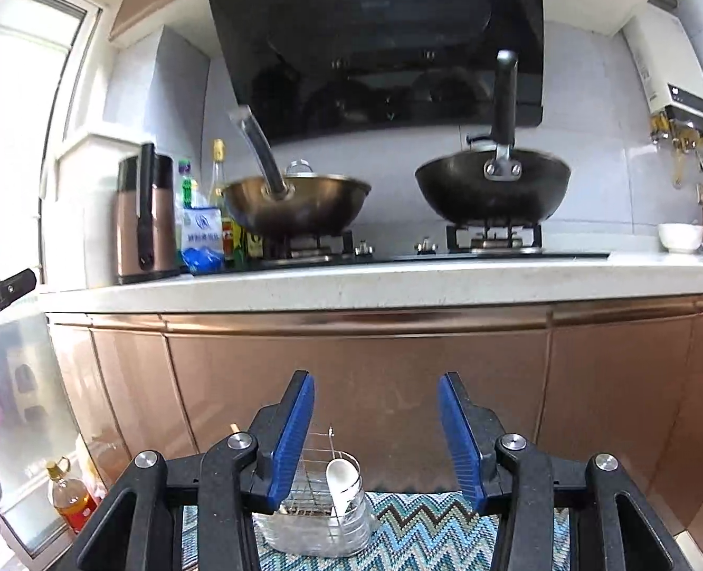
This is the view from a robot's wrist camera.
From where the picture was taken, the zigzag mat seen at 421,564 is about 26.8 cm away.
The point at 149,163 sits 47.5 cm from the camera.
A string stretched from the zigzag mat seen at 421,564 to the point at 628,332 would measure 40.0 cm.
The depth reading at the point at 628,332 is 31.8 cm.
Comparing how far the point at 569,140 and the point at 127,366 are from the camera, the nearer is the point at 127,366.
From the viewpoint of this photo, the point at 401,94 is 78.2 cm away.
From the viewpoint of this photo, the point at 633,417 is 32.7 cm away.
